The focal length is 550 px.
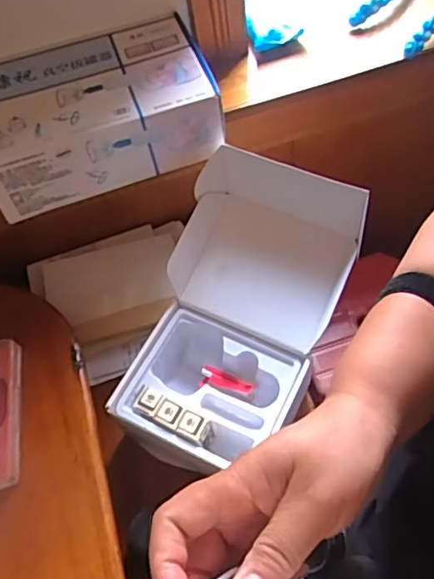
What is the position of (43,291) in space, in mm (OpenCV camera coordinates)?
(-265, 2, 864)

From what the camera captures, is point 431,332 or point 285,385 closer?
point 431,332

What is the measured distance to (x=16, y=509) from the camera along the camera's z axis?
64.1 cm

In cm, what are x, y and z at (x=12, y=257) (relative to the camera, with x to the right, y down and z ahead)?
(-33.8, -5.4, 92.8)

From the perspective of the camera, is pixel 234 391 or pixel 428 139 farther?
pixel 428 139

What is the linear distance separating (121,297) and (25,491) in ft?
1.033

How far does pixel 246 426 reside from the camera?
2.304ft

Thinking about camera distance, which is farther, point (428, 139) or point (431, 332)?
point (428, 139)

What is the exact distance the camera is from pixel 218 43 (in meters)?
0.885

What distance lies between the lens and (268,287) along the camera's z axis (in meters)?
0.765

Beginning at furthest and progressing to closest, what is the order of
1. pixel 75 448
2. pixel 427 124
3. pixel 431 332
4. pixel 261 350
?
pixel 427 124 → pixel 261 350 → pixel 75 448 → pixel 431 332

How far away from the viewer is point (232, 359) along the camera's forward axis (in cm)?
76.0

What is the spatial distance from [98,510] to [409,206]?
34.99 inches

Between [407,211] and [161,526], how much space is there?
3.477ft

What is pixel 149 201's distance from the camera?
92.7 centimetres

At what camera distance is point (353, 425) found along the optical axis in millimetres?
297

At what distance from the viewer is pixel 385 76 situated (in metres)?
0.888

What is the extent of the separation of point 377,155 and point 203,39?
41.0 centimetres

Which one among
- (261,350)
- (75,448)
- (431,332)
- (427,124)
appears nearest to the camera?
(431,332)

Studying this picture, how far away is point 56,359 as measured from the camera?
74.1cm

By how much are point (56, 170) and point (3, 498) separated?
0.387 m

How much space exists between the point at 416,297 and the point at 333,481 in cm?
14.2

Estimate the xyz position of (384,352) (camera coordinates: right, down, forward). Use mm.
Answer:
(99, 37, 327)
